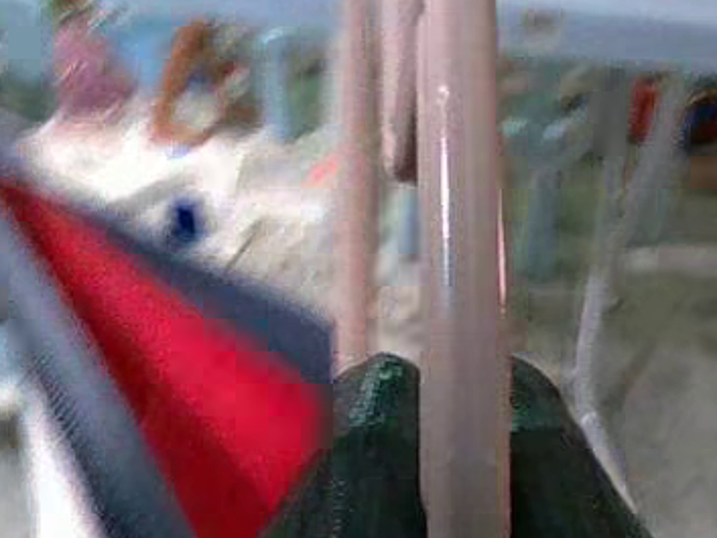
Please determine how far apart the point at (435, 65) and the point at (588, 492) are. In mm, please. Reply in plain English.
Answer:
A straight line from the point at (435, 65) to the point at (588, 492) would be 36 millimetres long.
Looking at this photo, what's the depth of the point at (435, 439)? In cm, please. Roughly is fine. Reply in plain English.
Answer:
The depth of the point at (435, 439) is 6 centimetres.
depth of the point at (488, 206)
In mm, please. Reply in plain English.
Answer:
The point at (488, 206) is at a depth of 65 millimetres.
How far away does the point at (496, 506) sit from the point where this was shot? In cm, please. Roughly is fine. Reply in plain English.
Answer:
Relative to the camera, the point at (496, 506) sits at a depth of 6 centimetres.
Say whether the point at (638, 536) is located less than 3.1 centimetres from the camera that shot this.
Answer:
No
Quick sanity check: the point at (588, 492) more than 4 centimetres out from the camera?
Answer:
Yes
